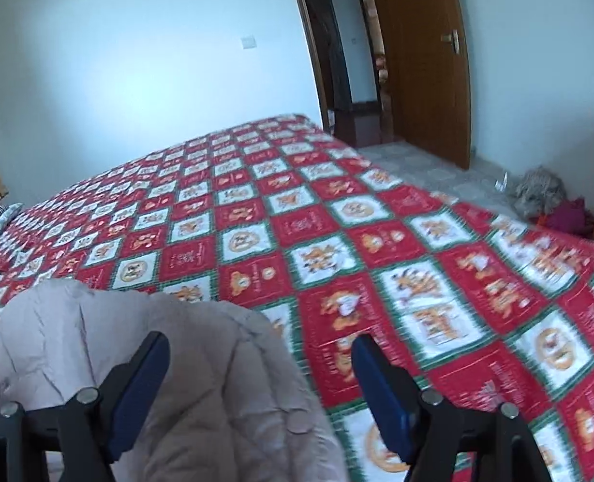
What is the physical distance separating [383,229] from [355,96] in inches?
154.38

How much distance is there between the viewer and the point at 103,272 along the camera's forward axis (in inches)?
17.43

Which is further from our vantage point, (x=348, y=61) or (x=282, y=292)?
(x=348, y=61)

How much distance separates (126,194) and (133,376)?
33.93 inches

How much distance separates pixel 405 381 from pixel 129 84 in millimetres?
2302

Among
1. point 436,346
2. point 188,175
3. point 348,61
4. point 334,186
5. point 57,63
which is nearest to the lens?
point 436,346

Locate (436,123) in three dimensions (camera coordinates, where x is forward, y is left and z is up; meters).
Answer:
(2.021, -1.112, 0.921)

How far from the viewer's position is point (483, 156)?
173.1 centimetres

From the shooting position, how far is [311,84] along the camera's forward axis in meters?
2.07

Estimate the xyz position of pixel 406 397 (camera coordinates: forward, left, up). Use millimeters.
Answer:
(74, -34, -45)

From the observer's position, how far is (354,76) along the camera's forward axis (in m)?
3.56

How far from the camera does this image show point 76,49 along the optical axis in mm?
1353

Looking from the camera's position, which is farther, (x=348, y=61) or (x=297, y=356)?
(x=348, y=61)

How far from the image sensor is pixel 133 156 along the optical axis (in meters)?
1.92

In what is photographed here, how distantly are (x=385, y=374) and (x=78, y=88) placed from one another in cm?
243.6

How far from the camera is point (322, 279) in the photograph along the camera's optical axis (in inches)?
14.30

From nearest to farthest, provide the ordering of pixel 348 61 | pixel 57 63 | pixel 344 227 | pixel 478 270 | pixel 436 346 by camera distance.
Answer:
1. pixel 436 346
2. pixel 478 270
3. pixel 344 227
4. pixel 57 63
5. pixel 348 61

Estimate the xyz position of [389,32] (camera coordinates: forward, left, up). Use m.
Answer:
(1.979, -0.849, 1.769)

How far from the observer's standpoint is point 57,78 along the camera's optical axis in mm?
1402

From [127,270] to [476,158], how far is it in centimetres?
220.1

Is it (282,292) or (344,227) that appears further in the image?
(344,227)

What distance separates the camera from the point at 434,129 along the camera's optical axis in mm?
2073

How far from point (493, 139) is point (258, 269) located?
6.414 feet
